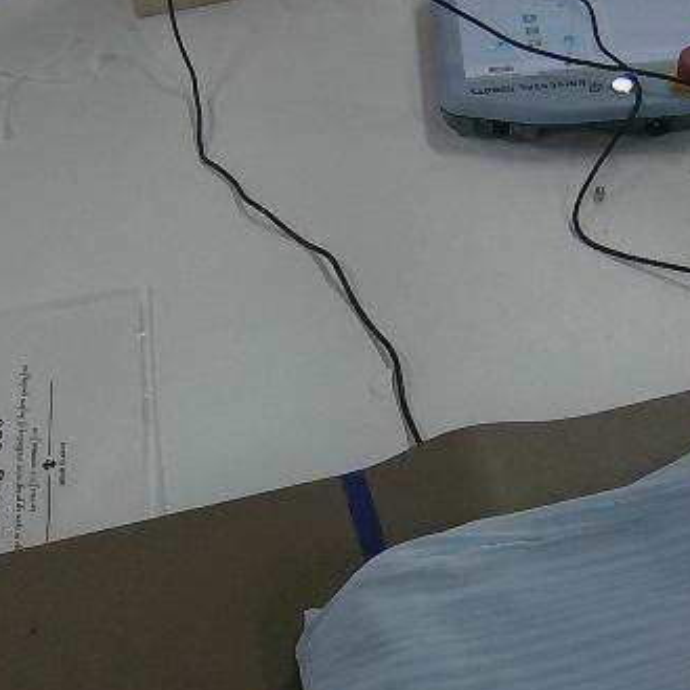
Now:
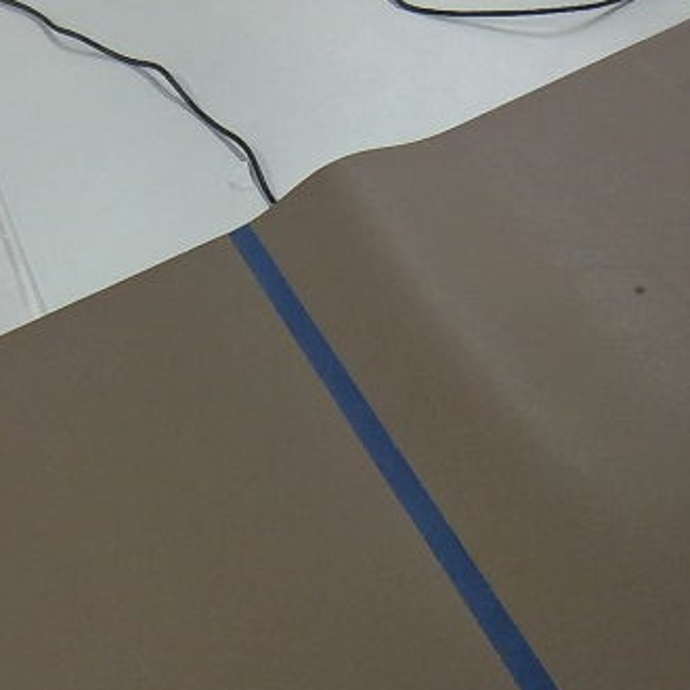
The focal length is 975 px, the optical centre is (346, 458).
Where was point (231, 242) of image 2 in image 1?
[341, 486]
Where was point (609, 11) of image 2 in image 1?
out of view
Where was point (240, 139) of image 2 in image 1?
[390, 345]
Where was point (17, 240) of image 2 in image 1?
[155, 401]
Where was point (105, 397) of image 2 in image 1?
[175, 626]
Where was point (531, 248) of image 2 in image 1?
[649, 570]
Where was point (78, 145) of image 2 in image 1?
[236, 318]
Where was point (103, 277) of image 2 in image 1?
[224, 458]
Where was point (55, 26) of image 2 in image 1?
[246, 196]
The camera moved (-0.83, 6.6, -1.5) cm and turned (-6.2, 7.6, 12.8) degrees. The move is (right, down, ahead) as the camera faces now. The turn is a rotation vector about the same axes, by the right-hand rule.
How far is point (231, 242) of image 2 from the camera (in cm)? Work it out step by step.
Same point in image 1: (341, 486)
Lens distortion: small
Corrected for the turn = (341, 486) rotated by (6.2, -7.6, -12.8) degrees = (206, 396)
Disparity in y = 396 - 242 = 154 px
Pixels from centre = 396 - 458 = -62 px
Depth = (focal length * move down - pixels from centre * move ahead) / disparity = (975 * 6.6 - (-62) * (-1.5)) / 154 = (6435 - 93) / 154 = 6342 / 154 = 41.2 cm
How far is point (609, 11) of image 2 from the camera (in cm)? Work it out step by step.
Same point in image 1: out of view, so can't triangulate
Depth by eye ~ 61.3 cm
